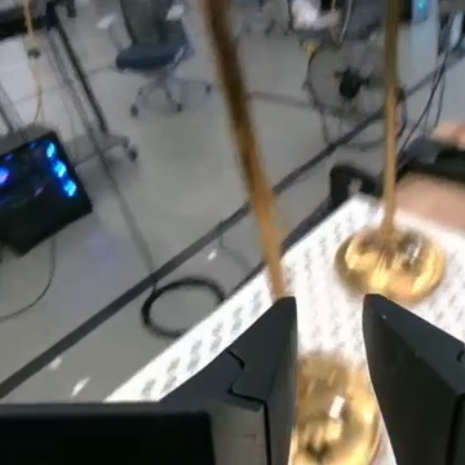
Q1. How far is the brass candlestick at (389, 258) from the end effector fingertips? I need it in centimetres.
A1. 14.4 centimeters

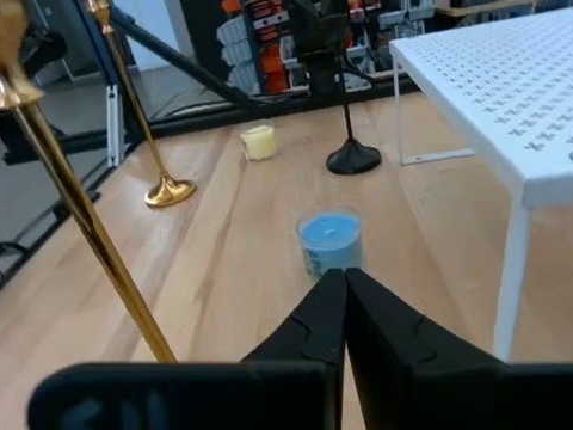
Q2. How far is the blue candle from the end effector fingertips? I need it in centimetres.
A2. 20.4 centimeters

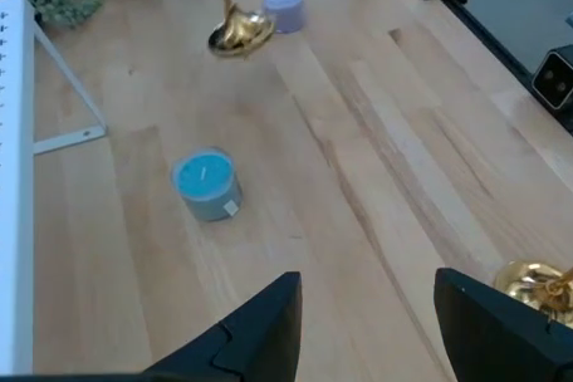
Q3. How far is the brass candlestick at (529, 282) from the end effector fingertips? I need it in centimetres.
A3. 25.1 centimeters

